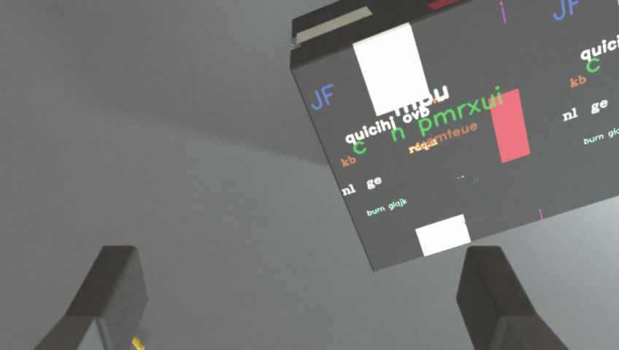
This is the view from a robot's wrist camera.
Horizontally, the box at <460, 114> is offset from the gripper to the right.
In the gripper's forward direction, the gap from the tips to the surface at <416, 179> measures 0.091 m.
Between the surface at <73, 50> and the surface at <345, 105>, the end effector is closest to the surface at <345, 105>.
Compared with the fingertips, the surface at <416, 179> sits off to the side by 0.045 m right.
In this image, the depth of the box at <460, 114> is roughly 0.180 m.
